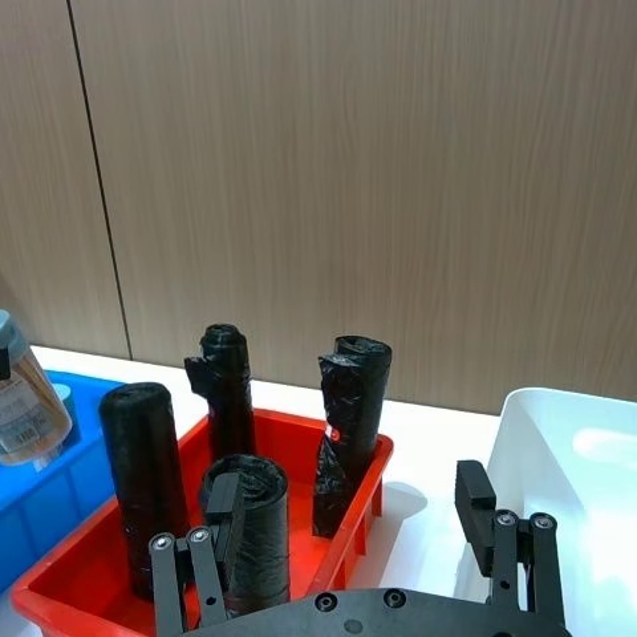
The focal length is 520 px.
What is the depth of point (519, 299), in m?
0.56
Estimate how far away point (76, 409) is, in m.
0.55
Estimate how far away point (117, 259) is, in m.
0.70
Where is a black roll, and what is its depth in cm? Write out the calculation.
Location: (137, 421)
Endpoints: (117, 495), (183, 485)
Size in pixels = sqrt((183 - 117)^2 + (495 - 485)^2) = 67 px
Actual size: about 4.2 cm
Distance from the camera = focal length * actual size / size in pixels = 520 * 4.2 / 67 = 32.6 cm
